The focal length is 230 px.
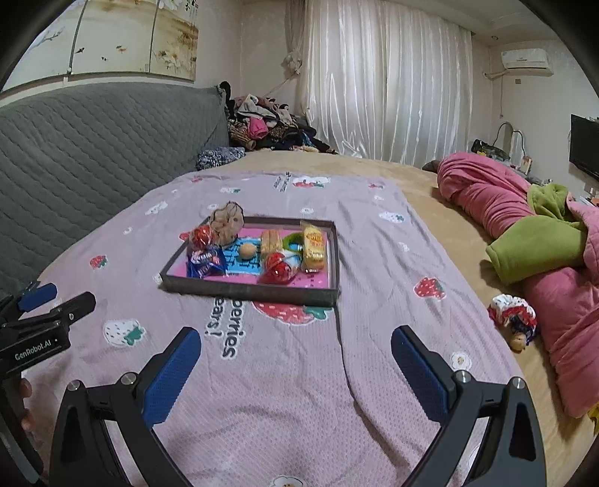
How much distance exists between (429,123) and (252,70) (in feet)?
7.36

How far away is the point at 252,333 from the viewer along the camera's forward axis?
294 millimetres

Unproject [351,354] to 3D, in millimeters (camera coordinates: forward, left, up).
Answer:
(262, -67, -114)

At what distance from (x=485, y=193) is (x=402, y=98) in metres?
2.23

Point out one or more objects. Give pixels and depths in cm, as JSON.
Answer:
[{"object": "yellow wrapped cake", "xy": [313, 245], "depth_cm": 40.6}]

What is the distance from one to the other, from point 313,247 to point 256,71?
9.266ft

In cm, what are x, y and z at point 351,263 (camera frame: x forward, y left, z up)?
(42.9, -10.2, -0.3)

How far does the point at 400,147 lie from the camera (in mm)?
2292

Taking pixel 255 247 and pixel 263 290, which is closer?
pixel 263 290

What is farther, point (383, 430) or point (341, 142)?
point (341, 142)

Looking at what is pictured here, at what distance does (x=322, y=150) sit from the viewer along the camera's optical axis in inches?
83.28

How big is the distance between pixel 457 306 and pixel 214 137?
1673 mm

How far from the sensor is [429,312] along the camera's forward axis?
1.030 ft

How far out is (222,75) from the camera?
1.67 meters

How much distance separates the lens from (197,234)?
1.356 ft

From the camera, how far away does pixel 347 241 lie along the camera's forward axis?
493mm

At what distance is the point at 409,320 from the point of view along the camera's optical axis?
0.30 m

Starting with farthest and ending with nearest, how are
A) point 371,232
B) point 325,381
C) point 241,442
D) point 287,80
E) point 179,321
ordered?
point 287,80
point 371,232
point 179,321
point 325,381
point 241,442
